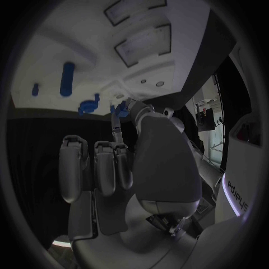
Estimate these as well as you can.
<question>Which is further into the scene, pixel (x=135, y=69) or the blue knob seen at (x=88, y=106)? Tell me briefly.</question>
<answer>Probably the blue knob seen at (x=88, y=106).</answer>
<question>What is the depth value of pixel (x=185, y=94)? (in cm) Tell me briefly.</question>
<answer>I'd say 27.3 centimeters.</answer>
<question>Pixel (x=129, y=81) or pixel (x=133, y=53): which one is nearer the camera? Tell me briefly.</question>
<answer>Closer: pixel (x=133, y=53)</answer>
